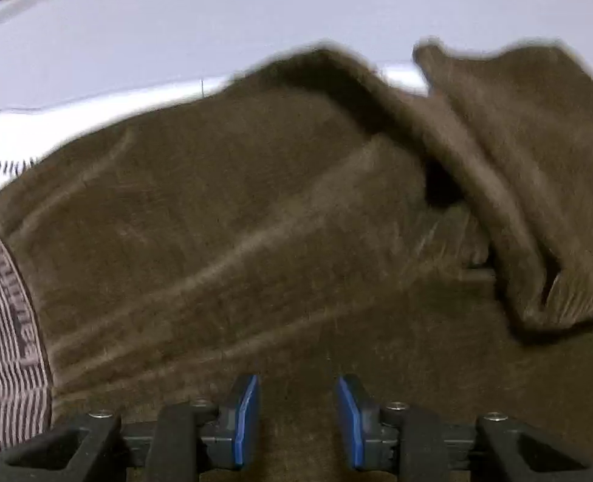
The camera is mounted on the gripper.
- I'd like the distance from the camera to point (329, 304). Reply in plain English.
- It's roughly 233 millimetres from the lens.
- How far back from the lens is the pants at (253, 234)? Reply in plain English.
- Roughly 259 millimetres.
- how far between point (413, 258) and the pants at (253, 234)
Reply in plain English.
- 92 millimetres
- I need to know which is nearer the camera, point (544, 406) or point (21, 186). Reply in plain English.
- Point (544, 406) is closer to the camera.
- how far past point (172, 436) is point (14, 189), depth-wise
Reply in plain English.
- The gap is 180 millimetres.
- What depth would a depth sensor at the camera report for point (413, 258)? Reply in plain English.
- I'd say 246 millimetres.
